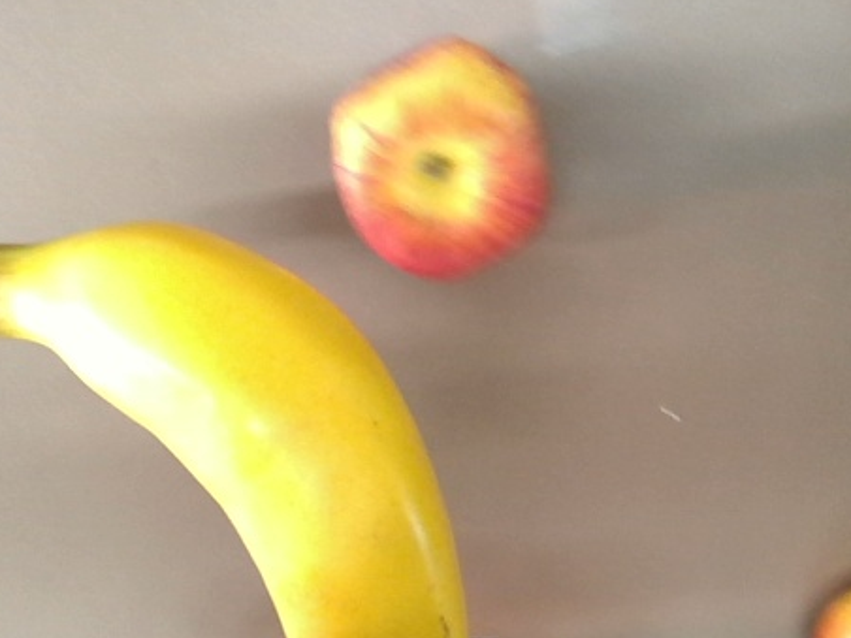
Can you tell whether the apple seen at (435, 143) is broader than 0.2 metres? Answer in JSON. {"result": false}
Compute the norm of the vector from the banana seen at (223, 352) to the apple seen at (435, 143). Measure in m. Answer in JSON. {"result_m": 0.123}
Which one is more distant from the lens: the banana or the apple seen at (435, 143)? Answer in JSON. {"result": "apple"}
